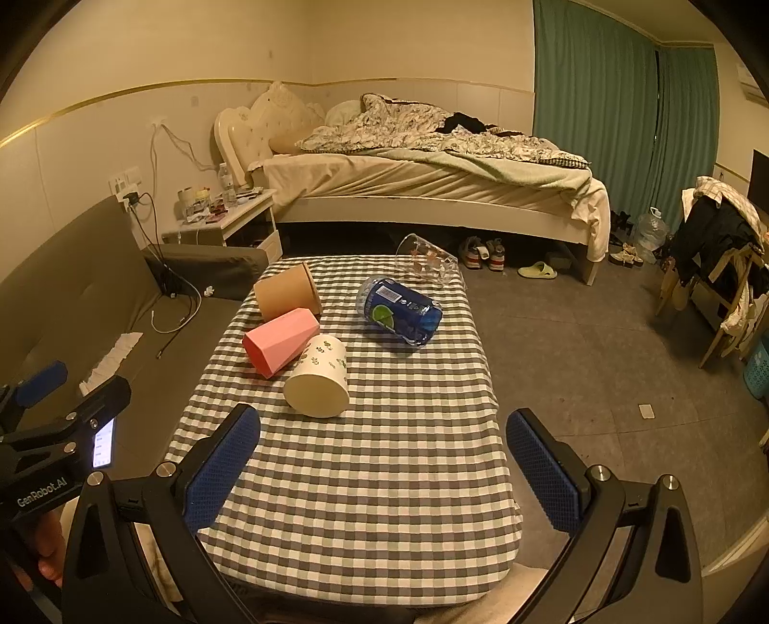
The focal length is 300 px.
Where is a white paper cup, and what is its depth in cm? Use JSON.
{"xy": [316, 386], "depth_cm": 29.8}
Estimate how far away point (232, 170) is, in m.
1.28
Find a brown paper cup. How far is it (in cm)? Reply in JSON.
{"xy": [287, 291], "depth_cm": 40.7}
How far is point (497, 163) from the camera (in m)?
1.18
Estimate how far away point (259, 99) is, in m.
1.41
